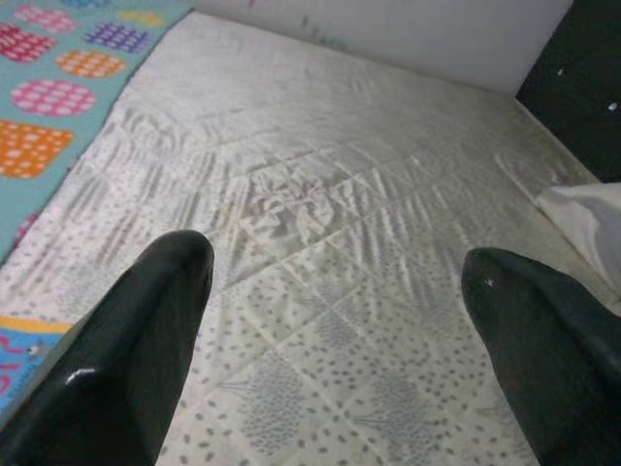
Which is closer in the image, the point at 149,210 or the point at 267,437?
the point at 267,437

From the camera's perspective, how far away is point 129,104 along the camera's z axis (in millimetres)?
737

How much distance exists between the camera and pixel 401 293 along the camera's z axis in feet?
1.813

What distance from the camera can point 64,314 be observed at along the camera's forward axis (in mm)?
409

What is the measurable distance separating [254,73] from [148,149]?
0.447m

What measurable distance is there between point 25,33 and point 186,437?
0.896 meters

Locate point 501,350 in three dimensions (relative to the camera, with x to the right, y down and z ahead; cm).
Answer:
(4.0, 2.5, 8.5)

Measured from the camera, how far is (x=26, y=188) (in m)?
0.519

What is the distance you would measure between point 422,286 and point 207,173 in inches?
14.98

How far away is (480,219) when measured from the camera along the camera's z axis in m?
0.766

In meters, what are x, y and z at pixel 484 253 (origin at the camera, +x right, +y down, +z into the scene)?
(0.039, 0.005, 0.091)

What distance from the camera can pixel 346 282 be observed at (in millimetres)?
543

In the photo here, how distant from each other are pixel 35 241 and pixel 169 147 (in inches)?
10.69

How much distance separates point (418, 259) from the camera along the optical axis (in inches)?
24.43

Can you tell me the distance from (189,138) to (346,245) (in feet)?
1.139

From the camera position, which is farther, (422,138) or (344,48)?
(344,48)

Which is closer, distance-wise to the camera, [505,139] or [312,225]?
[312,225]

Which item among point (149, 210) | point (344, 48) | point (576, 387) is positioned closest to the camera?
point (576, 387)

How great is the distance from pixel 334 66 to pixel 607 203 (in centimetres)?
80.2

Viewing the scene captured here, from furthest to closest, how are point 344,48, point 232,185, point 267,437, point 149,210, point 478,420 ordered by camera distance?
point 344,48 > point 232,185 > point 149,210 > point 478,420 > point 267,437

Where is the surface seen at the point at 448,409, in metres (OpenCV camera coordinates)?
(0.150, 0.196, 0.442)

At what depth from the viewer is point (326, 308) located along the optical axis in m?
0.501

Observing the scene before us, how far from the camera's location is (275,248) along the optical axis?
21.88 inches
